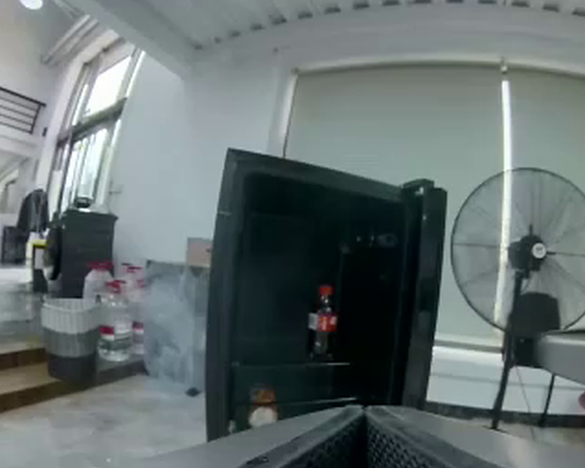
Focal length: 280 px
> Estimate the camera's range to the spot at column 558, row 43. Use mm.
1259 millimetres.
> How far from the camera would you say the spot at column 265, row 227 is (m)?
0.770 metres.
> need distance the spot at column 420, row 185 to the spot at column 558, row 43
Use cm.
222.3 centimetres.
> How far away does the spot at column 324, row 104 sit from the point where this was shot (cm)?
223.1 centimetres.
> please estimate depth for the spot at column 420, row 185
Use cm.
49.8 centimetres.
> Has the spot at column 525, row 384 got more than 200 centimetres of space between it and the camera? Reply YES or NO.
NO.
